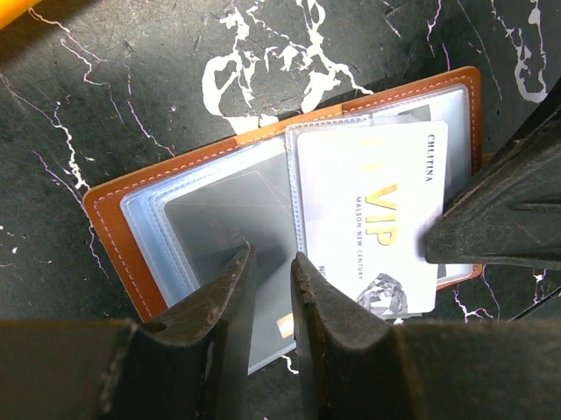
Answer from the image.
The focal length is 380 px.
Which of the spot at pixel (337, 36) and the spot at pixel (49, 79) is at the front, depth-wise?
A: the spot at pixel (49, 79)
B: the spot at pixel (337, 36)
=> A
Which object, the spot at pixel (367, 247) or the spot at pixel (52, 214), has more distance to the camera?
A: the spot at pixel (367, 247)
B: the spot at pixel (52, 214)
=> A
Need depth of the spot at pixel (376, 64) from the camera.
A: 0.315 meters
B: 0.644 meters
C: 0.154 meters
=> C
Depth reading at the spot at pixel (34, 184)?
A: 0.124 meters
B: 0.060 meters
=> A
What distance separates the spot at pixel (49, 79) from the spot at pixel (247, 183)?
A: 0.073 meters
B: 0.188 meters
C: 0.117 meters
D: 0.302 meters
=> A
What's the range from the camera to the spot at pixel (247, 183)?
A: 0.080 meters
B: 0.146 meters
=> B
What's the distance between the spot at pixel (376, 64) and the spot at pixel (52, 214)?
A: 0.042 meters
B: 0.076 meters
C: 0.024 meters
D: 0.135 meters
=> D
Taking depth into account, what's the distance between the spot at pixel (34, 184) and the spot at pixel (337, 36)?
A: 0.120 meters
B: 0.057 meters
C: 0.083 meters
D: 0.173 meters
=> A
